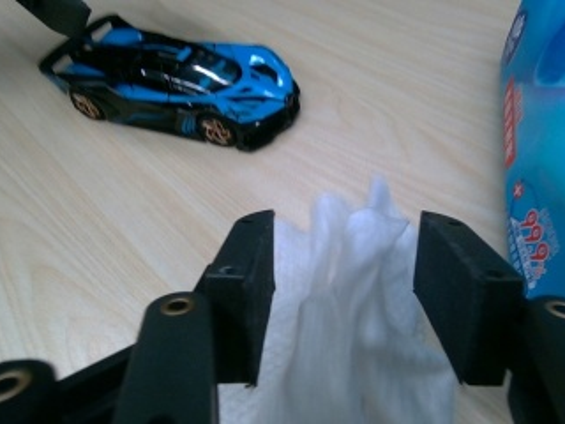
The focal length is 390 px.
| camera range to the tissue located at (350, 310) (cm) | 14.6 |
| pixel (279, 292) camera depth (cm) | 15.8 |
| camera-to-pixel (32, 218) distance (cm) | 20.1 |
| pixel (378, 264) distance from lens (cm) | 15.7 |
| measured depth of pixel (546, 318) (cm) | 5.9 |
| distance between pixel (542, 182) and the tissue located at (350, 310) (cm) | 8.3 |
